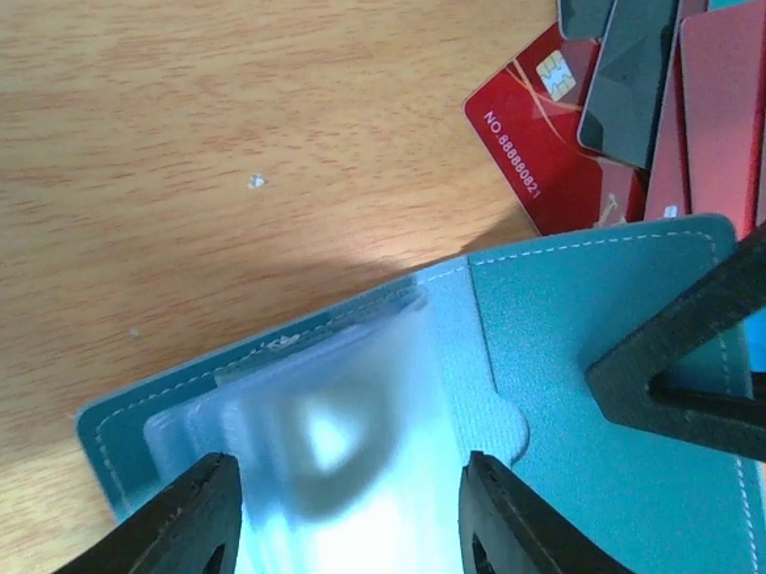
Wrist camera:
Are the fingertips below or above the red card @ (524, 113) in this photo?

below

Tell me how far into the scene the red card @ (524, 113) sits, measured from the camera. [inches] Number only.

5

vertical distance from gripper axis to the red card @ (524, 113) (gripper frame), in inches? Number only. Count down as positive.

-2

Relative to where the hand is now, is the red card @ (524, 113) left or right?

right

